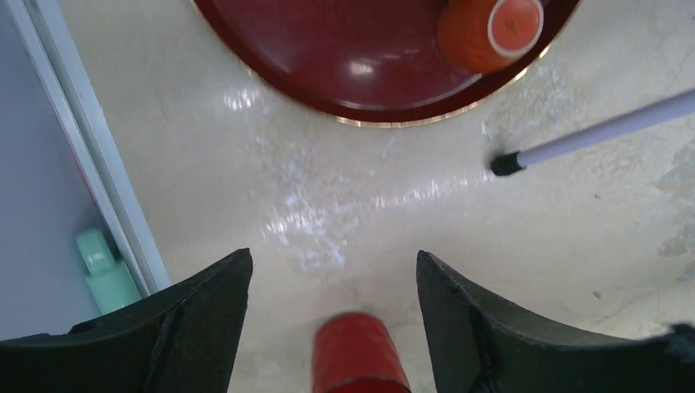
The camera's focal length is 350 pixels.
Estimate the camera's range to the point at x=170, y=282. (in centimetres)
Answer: 31.9 cm from the camera.
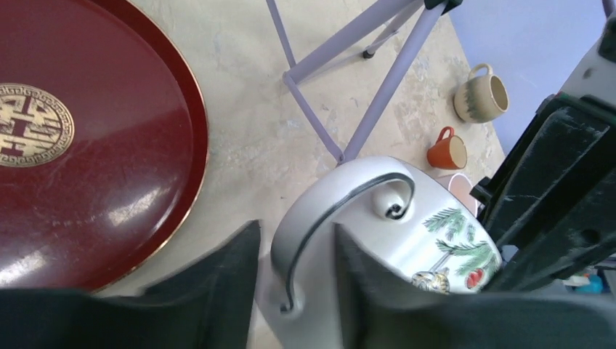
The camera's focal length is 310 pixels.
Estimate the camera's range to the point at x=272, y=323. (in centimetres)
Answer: 14.1 cm from the camera.
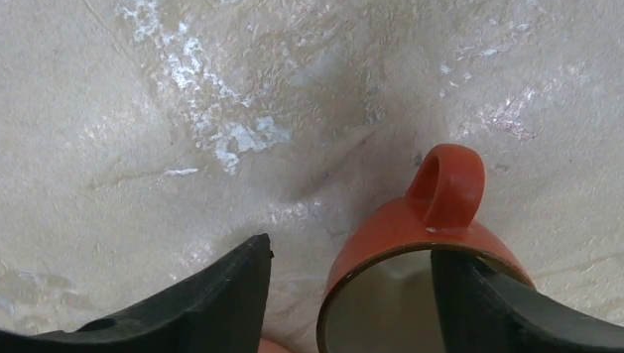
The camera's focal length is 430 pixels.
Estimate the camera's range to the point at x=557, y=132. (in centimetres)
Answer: 14.6 cm from the camera.
